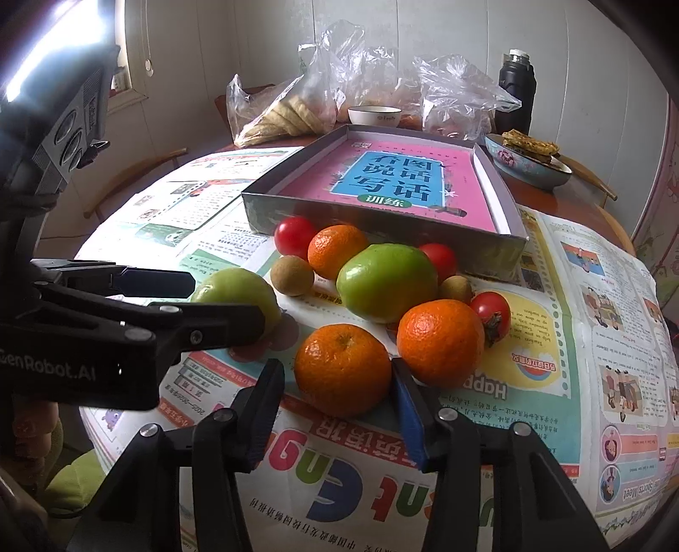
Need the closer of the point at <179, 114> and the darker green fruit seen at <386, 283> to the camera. The darker green fruit seen at <386, 283> is nearer.
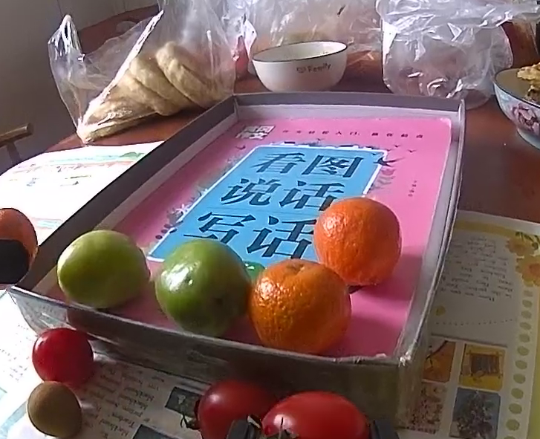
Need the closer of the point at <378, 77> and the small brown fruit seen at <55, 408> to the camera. The small brown fruit seen at <55, 408> is nearer.
